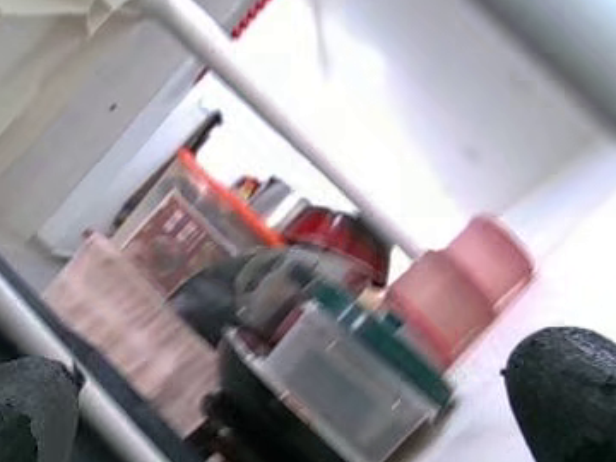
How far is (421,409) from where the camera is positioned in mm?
1078

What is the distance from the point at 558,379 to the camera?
0.089m

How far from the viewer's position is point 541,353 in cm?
9.6

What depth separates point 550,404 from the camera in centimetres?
9.0

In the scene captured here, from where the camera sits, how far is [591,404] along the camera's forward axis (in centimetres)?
8.1

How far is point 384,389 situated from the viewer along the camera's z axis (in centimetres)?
109.3

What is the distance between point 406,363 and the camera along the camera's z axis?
1.092 m

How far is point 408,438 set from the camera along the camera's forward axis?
3.684 ft

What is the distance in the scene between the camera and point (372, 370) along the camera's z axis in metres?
1.095
